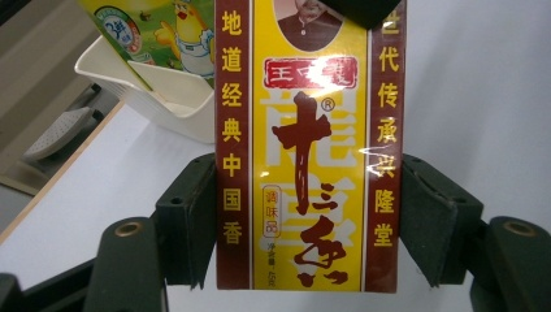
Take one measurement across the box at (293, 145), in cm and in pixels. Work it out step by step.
Real span ≈ 5.2 cm
Endpoints: (216, 144), (401, 147)
Apparent span = sqrt((401 - 216)^2 + (147 - 144)^2) = 185 px
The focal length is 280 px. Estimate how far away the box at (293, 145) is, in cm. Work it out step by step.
Distance = focal length * real span / apparent span = 280 * 5.2 / 185 = 7.9 cm
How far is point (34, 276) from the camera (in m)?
0.267
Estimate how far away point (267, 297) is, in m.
0.175
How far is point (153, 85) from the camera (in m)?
0.297
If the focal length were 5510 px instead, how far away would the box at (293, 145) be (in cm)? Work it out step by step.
Distance = focal length * real span / apparent span = 5510 * 5.2 / 185 = 154.9 cm
